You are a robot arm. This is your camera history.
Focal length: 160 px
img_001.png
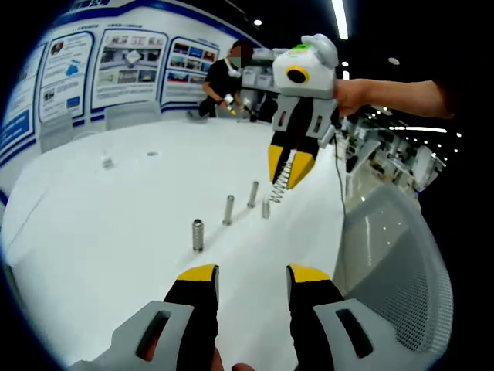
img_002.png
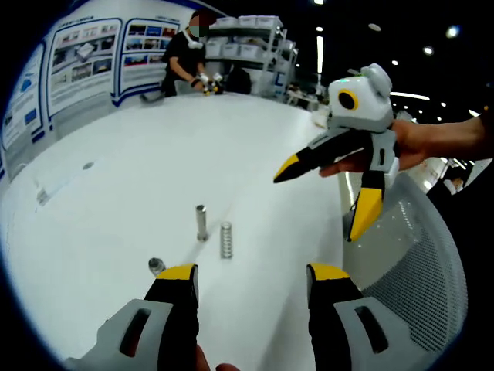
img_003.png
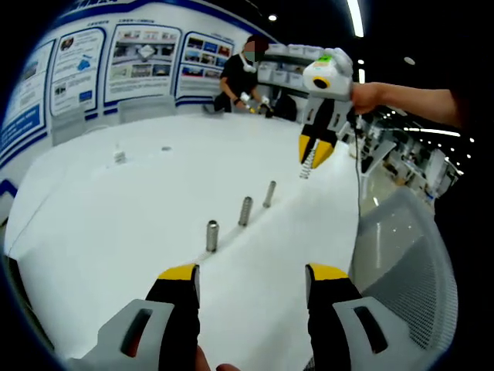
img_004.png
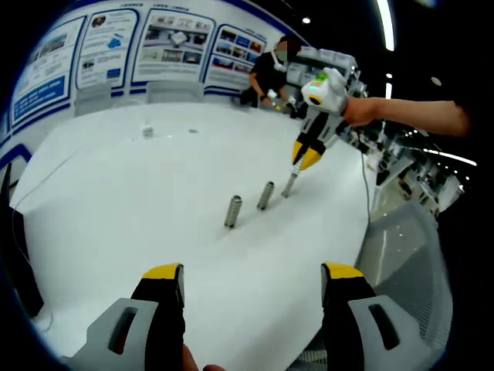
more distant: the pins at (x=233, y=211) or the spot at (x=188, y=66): spot at (x=188, y=66)
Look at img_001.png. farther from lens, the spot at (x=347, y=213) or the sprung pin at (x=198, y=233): spot at (x=347, y=213)
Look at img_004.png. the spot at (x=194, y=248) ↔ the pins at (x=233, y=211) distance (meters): 0.075
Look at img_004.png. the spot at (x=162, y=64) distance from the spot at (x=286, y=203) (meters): 2.156
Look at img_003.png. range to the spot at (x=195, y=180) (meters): 0.371
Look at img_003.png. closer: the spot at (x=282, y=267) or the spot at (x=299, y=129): spot at (x=282, y=267)
